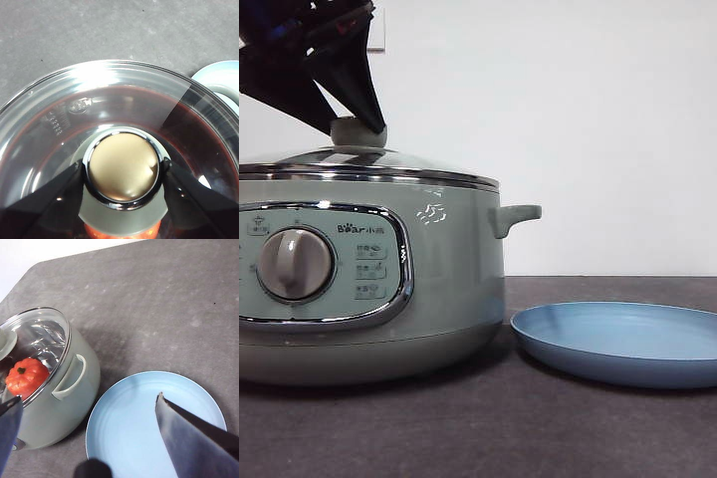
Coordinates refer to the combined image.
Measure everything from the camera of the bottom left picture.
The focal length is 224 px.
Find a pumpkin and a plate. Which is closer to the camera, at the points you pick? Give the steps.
Pumpkin: pixel (27, 377), depth ~ 39.5 cm
Plate: pixel (145, 423), depth ~ 35.6 cm
Compare the depths: 35.6 < 39.5
Answer: plate
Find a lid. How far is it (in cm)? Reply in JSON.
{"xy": [40, 334], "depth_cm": 47.0}
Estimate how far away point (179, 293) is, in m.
0.493
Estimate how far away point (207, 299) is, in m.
0.444
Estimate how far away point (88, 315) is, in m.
0.602
